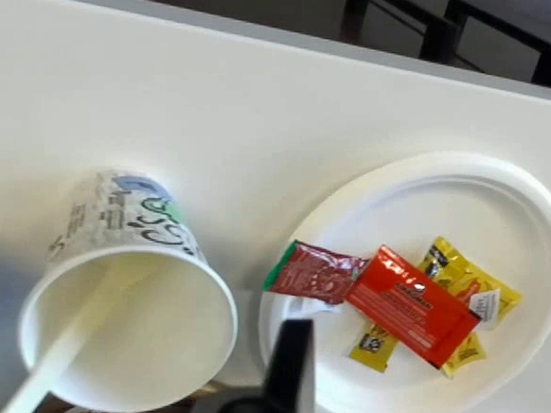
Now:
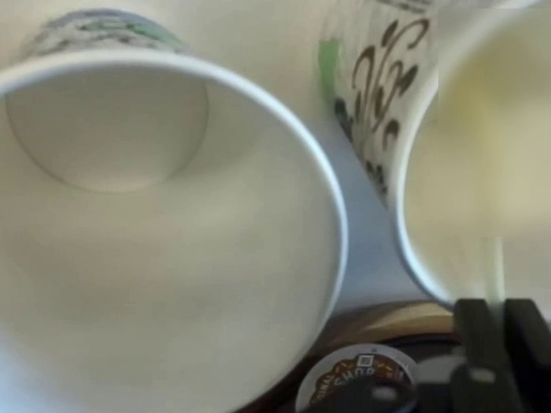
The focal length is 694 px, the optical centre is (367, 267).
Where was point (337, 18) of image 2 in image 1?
[64, 207]
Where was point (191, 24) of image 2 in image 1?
out of view
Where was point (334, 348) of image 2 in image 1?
hidden
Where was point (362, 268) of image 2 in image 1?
hidden
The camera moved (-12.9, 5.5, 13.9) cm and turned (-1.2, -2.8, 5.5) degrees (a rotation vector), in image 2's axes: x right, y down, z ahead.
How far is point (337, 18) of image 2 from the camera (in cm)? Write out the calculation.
In image 1: (64, 207)
Lens distortion: small
Without the rotation = (64, 207) rotated by (1.2, 2.8, -5.5) degrees = (98, 221)
Parallax in x = 98 - 337 = -239 px
Pixels from centre = 98 - 367 = -269 px
Depth = (focal length * move right - pixels from centre * move ahead) / parallax = (694 * (-12.9) - (-269) * 13.9) / (-239) = (-8952.6 - (-3739.1)) / (-239) = -5213.5 / (-239) = 21.8 cm
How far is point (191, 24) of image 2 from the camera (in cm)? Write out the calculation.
In image 1: out of view, so can't triangulate
Depth by eye ~ 22.4 cm
